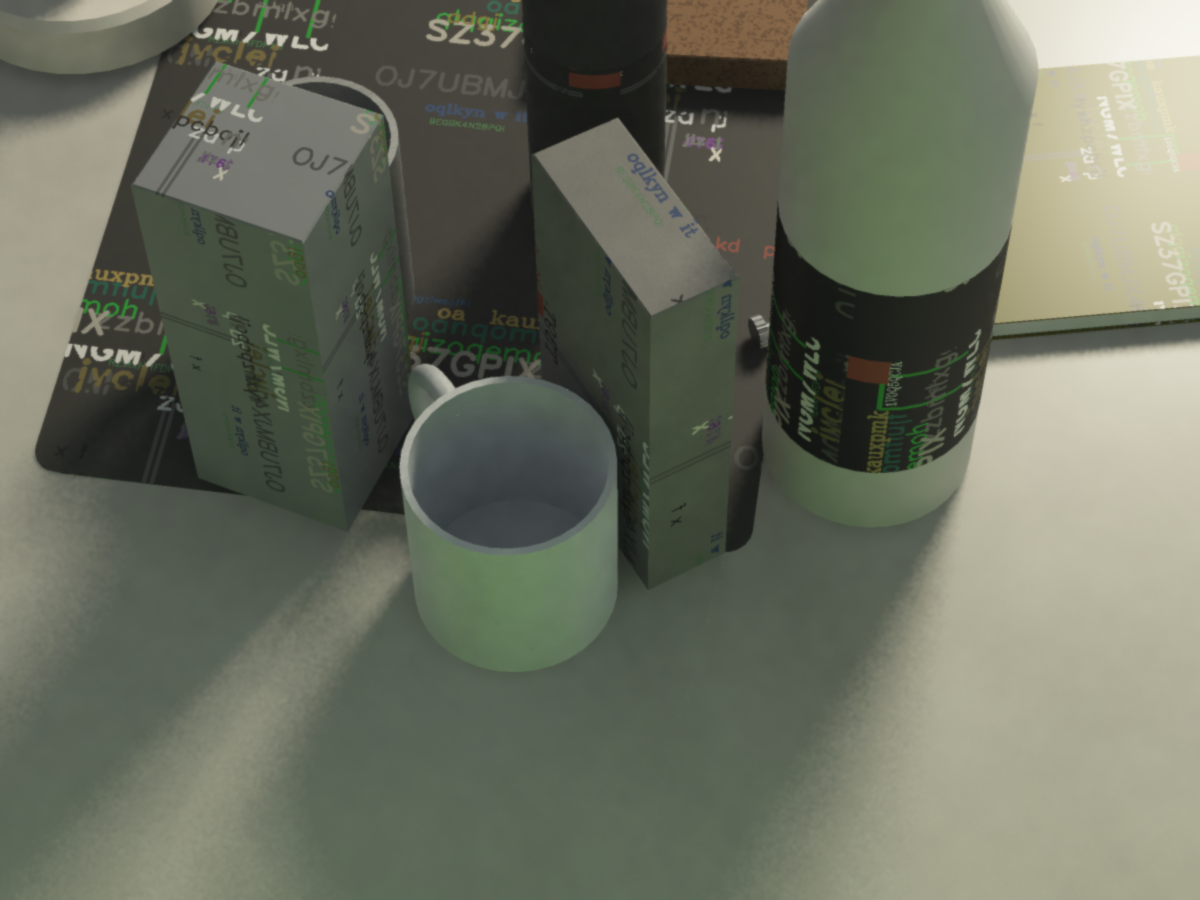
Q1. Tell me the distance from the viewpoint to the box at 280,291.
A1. 100.7cm

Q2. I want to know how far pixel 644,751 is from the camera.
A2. 107.4cm

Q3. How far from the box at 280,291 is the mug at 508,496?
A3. 16.8cm

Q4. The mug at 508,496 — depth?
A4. 113.3cm

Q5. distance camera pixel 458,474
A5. 110.7cm

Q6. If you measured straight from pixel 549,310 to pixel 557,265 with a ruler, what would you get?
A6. 3.8cm

